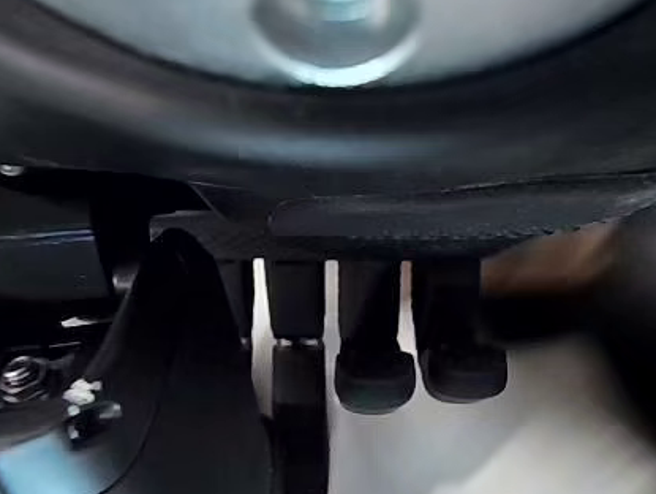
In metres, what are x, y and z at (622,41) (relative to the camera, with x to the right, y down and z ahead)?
(0.029, -0.020, 0.052)

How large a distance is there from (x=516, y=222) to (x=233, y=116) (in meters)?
0.042

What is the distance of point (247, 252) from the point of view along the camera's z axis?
3.62 inches

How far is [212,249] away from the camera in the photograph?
8.7 centimetres

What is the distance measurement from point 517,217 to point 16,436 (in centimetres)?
6.4

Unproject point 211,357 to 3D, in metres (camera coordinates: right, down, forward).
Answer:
(-0.015, 0.014, 0.061)

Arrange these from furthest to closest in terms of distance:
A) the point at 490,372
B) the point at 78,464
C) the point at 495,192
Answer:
the point at 490,372 > the point at 495,192 > the point at 78,464

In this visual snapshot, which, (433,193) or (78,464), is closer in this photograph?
(78,464)

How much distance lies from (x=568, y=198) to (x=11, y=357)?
0.069 m

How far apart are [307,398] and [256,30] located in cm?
10.2

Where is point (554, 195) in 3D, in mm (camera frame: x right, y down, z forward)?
(28, -6, 63)

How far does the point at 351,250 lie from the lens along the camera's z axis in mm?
96

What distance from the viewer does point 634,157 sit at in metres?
0.058

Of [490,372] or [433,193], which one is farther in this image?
[490,372]

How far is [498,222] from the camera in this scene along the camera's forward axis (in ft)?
0.225

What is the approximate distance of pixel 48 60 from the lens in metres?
0.045

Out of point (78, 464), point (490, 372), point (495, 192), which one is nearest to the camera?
point (78, 464)

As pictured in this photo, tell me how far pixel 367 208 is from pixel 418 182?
0.011m

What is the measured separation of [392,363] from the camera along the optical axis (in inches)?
5.12

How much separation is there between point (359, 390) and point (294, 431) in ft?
0.068

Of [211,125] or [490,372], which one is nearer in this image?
[211,125]

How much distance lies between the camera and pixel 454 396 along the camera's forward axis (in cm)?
12.6

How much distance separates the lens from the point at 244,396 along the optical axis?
0.222ft
